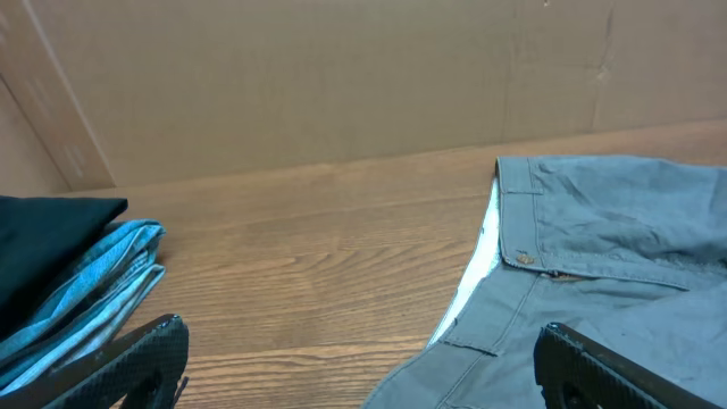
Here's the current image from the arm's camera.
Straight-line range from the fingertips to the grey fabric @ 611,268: 32 cm.
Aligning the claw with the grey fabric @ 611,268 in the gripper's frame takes 22 cm right and 12 cm down.
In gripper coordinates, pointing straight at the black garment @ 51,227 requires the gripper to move down.
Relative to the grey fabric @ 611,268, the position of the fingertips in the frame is lower.
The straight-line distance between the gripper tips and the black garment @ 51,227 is 36 cm.
